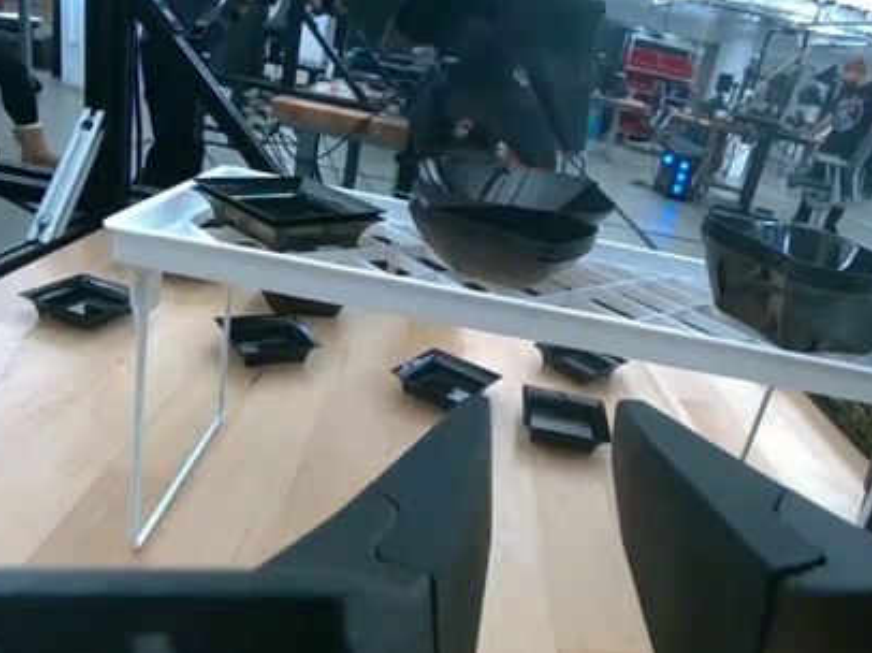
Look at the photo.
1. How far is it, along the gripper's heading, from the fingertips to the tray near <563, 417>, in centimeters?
34.9 cm
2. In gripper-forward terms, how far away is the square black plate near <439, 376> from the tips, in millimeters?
375 mm
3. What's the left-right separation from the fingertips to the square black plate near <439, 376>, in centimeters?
4.6 cm to the left
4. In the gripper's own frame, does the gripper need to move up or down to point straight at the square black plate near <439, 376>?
down
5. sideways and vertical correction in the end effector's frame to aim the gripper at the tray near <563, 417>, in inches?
1.7 in to the right, then 6.9 in down
